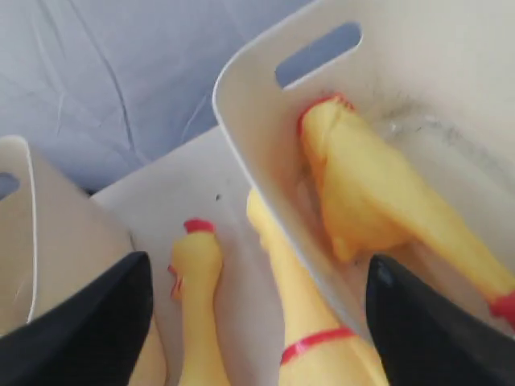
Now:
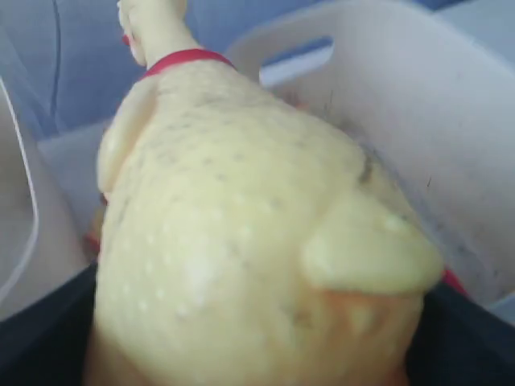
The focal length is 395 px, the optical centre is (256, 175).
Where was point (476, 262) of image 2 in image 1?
out of view
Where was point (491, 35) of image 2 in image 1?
out of view
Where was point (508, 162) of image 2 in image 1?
out of view
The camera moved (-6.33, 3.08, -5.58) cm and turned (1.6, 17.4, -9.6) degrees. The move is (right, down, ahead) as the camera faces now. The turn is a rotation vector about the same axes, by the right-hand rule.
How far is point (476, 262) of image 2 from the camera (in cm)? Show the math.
Same point in image 1: out of view, so can't triangulate
Depth ≈ 33.6 cm
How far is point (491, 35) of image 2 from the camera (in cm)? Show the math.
Same point in image 1: out of view, so can't triangulate
Depth ≈ 50.2 cm
